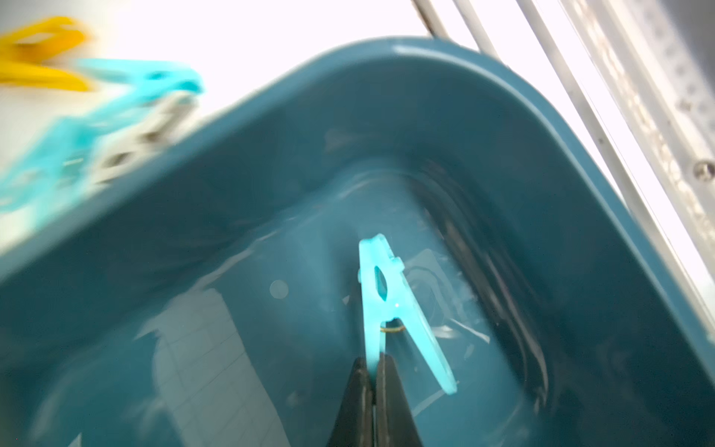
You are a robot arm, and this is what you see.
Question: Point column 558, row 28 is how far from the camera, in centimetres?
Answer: 12.7 cm.

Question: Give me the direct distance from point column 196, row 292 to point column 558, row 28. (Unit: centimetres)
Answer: 21.5 cm.

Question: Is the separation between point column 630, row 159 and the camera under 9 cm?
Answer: No.

